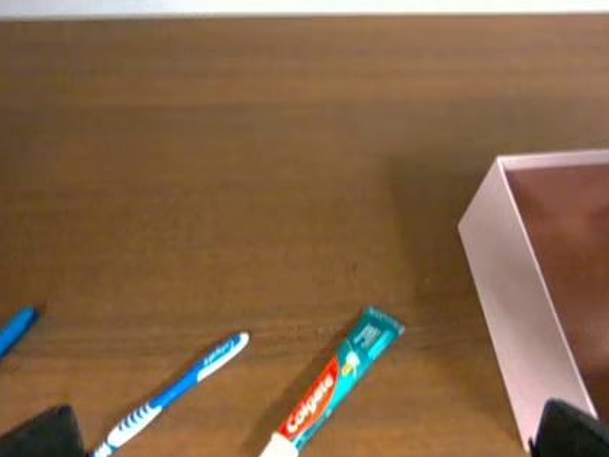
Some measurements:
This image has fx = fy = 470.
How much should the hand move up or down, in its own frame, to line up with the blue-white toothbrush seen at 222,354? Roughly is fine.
0.14 m down

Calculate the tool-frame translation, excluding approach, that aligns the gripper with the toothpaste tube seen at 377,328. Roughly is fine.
0.05 m right, then 0.13 m down

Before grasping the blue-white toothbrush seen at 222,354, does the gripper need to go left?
yes

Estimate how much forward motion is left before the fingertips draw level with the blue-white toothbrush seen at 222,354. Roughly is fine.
0.21 m

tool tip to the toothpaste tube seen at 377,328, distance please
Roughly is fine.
0.27 m

